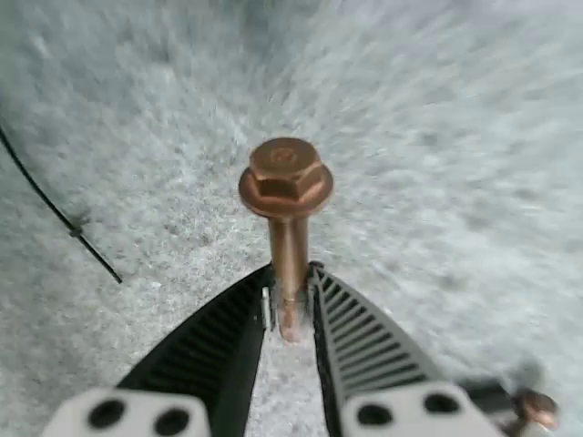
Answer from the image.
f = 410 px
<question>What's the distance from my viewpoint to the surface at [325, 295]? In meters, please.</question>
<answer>0.116 m</answer>
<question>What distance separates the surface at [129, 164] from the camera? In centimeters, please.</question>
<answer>19.5 cm</answer>
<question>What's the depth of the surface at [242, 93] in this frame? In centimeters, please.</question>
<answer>18.4 cm</answer>
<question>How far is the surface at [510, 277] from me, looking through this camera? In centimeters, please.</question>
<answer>22.2 cm</answer>
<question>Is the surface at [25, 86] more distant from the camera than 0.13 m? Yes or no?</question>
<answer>yes</answer>
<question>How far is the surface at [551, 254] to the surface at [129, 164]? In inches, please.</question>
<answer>8.6 in</answer>
